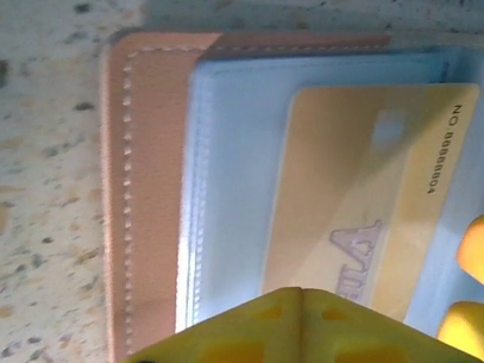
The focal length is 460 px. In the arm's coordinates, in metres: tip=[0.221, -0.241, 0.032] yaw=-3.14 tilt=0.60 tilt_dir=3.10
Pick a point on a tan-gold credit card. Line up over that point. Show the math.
Tan-gold credit card: pixel (370, 157)
Where the gripper would land: (262, 269)
Offset right in the image ≈ 0.029 m
Offset up in the image ≈ 0.020 m
Image right, in the arm's axes = (cos(yaw), sin(yaw)) = (cos(-3.14), sin(-3.14)) = (-1.000, -0.002)
Image up, in the arm's axes = (-sin(yaw), cos(yaw)) = (0.002, -1.000)
Move = offset right * image right + offset up * image up = 0.029 * (-1.000, -0.002) + 0.020 * (0.002, -1.000) = (-0.029, -0.020) m
Target = tip + move = (0.221, -0.241) + (-0.029, -0.020) = (0.192, -0.261) m
Distance to move = sqrt((-0.029)^2 + (-0.020)^2) = 0.035 m
Already lined up (within 0.02 m)? 0.035 >= 0.02, so no
